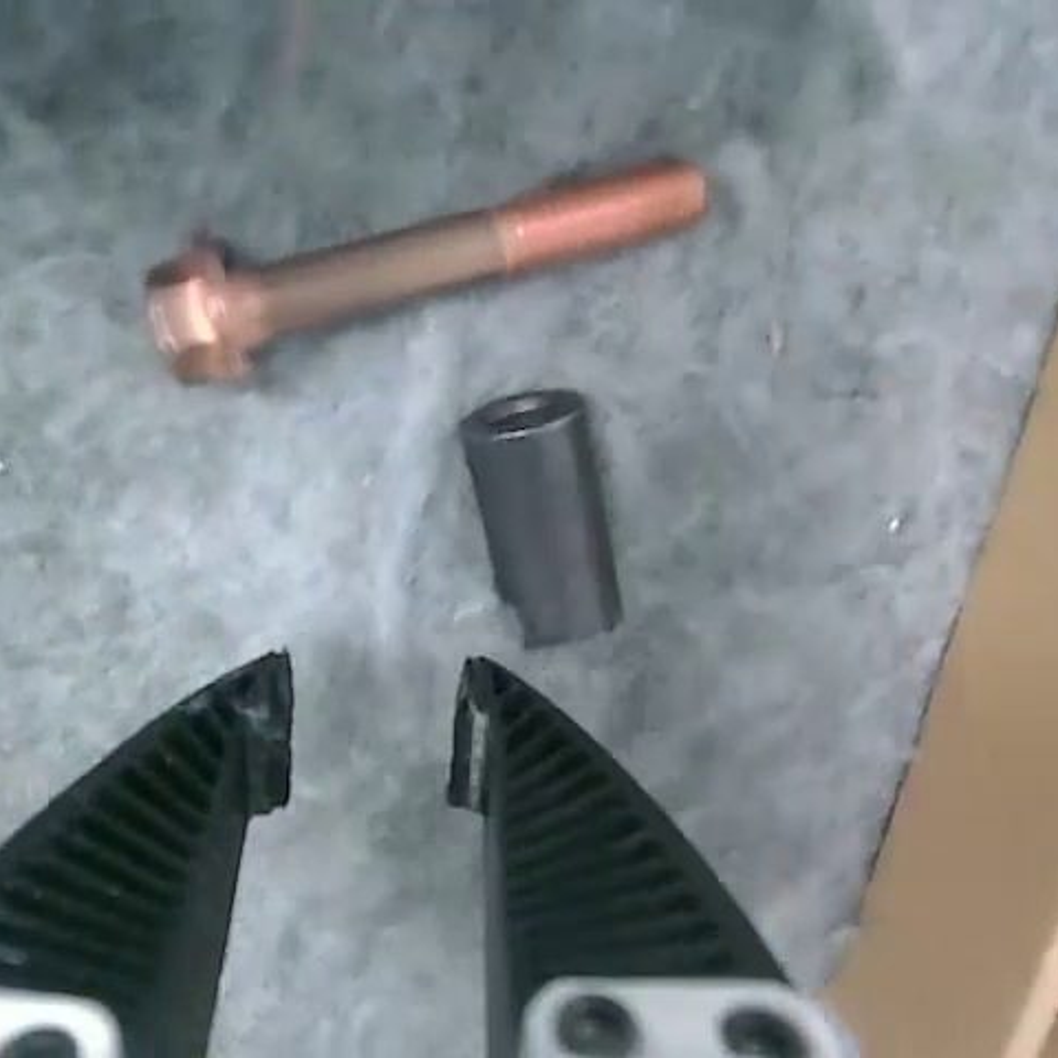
| distance between the loose copper bolt at (411, 265) and the short black sleeve at (543, 514) | 0.040 m |
| width across the short black sleeve at (543, 514) | 0.018 m |
| approx. length of the short black sleeve at (543, 514) | 0.039 m |
